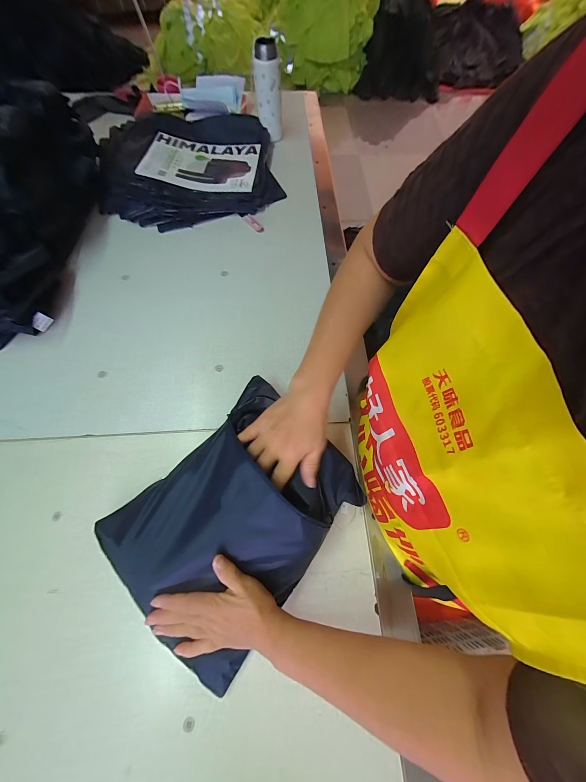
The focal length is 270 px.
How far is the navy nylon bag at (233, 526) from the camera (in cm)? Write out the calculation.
Edge pixels: (143, 615), (330, 442)
Real size ≈ 33.4 cm
Apparent size = sqrt((330 - 143)^2 + (615 - 442)^2) = 255 px
Distance = focal length * real size / apparent size = 270 * 33.4 / 255 = 35.4 cm
